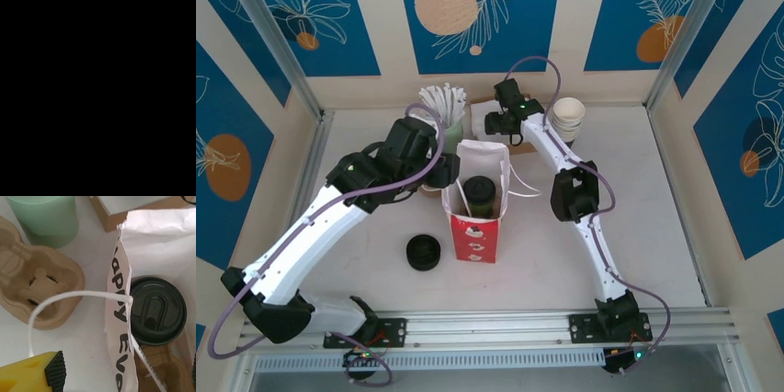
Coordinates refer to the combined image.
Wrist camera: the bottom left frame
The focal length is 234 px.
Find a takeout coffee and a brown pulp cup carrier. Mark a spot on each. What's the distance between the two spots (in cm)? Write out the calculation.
Takeout coffee: at (157, 310), depth ≈ 29.4 cm
Brown pulp cup carrier: at (5, 267), depth ≈ 31.7 cm
Difference across the image ≈ 21.0 cm
Depth difference = 31.7 - 29.4 = 2.3 cm
Total distance = √(difference across the image² + depth difference²) = √(21.0² + 2.3²) = 21.1 cm
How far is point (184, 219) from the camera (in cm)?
19.8
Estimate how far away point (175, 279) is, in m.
0.351
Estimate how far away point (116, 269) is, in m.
0.184
